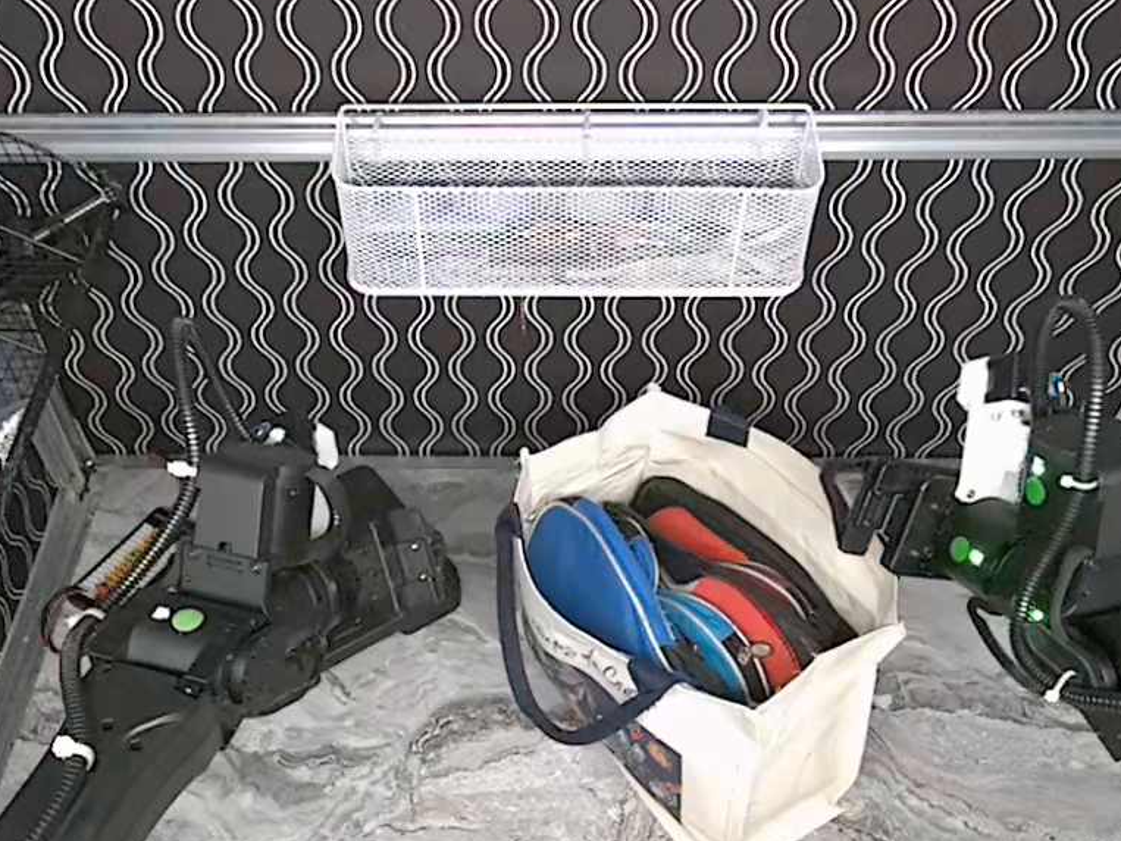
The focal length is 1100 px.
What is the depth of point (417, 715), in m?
1.03
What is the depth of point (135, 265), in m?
1.08
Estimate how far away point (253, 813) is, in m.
0.97
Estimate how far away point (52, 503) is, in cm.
125.3
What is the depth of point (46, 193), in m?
1.02
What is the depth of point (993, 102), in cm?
95.5
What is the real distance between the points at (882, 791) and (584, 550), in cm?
36.4
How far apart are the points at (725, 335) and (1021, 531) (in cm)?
60.4
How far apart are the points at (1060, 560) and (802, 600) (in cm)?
33.5
